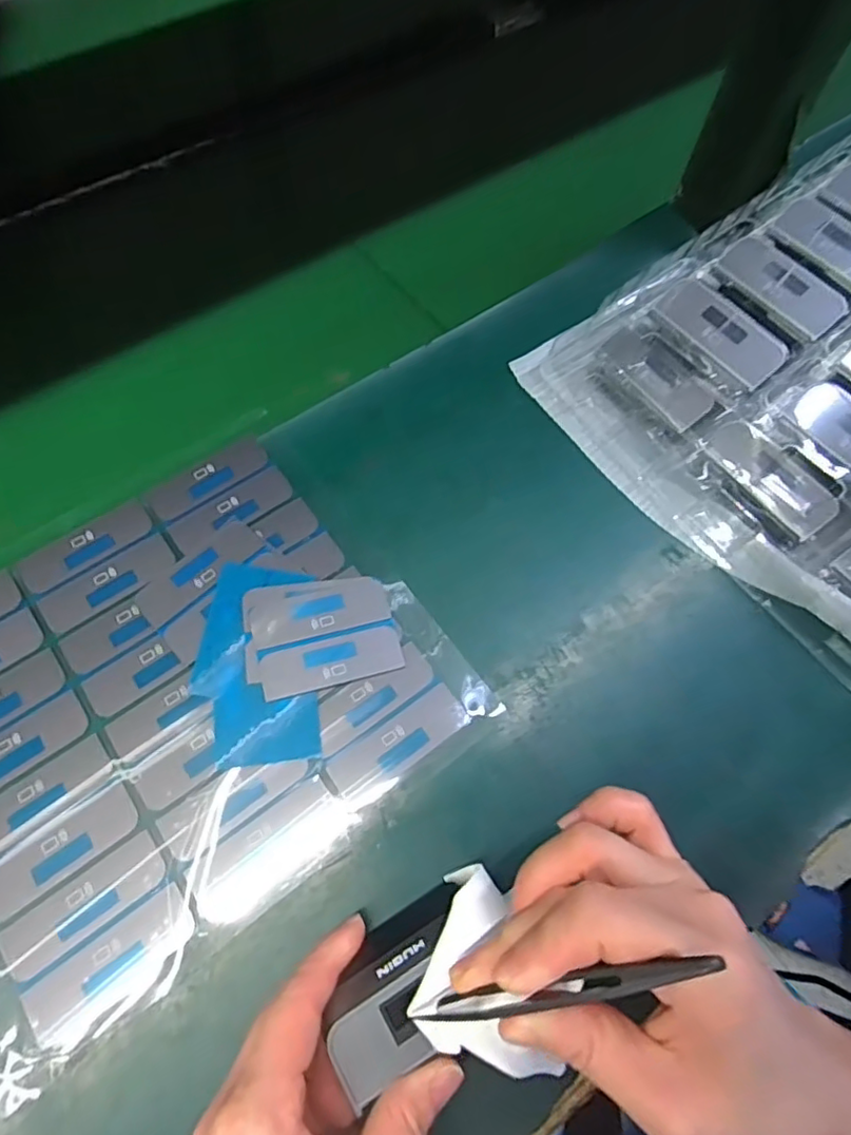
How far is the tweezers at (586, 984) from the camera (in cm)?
18.9
